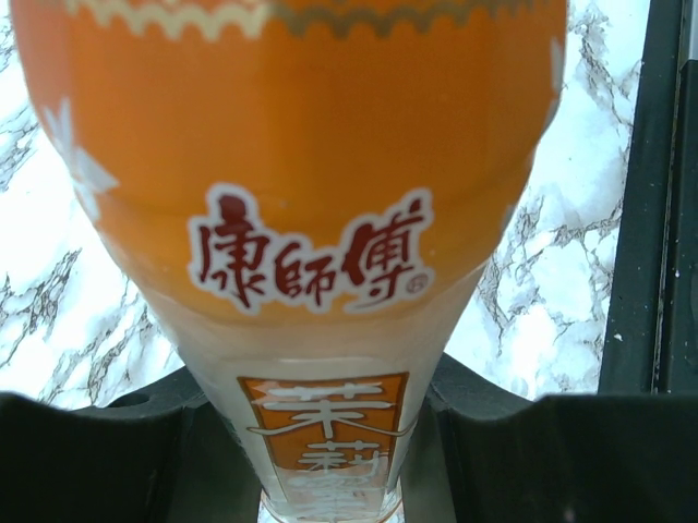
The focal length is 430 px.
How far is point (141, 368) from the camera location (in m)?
0.284

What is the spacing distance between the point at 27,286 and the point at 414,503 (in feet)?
1.123

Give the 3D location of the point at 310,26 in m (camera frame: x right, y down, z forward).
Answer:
(-0.003, -0.020, 0.035)

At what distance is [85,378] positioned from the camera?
0.284 metres

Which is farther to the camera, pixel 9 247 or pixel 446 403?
pixel 9 247

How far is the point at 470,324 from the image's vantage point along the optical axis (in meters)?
0.280

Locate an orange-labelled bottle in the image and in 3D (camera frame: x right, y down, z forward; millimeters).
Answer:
(296, 163), at (-5, -10, 40)

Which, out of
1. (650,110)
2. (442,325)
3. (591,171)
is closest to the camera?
(442,325)

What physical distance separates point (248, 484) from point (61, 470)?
0.070 meters

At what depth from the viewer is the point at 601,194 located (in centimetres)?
31.2

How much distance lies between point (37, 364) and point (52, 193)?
14.5cm

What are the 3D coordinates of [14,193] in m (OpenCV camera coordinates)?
(-0.283, -0.062, 0.354)

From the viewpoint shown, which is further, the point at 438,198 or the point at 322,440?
the point at 322,440

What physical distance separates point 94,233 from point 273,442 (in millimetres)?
320

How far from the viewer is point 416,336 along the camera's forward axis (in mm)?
60

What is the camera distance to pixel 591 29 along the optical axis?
0.380 meters

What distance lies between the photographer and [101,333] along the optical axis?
0.974 ft

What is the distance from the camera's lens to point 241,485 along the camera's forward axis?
0.319 feet
